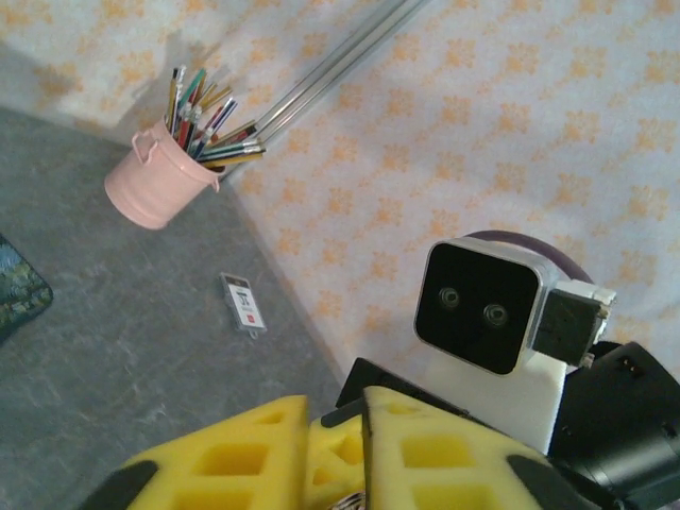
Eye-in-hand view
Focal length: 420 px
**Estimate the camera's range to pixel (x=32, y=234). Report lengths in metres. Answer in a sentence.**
I'd estimate 0.381 meters.

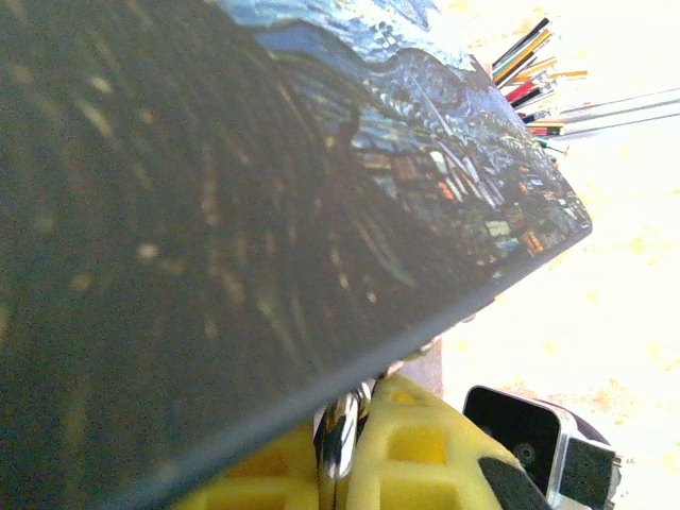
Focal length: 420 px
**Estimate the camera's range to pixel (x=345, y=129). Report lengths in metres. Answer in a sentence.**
I'd estimate 0.072 meters.

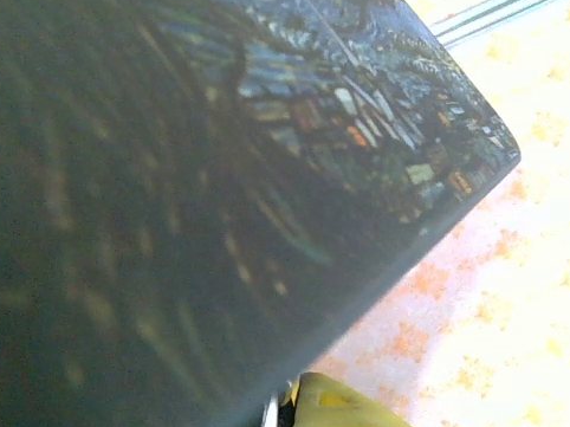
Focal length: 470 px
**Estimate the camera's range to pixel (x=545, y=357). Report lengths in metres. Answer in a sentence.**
I'd estimate 0.631 meters.

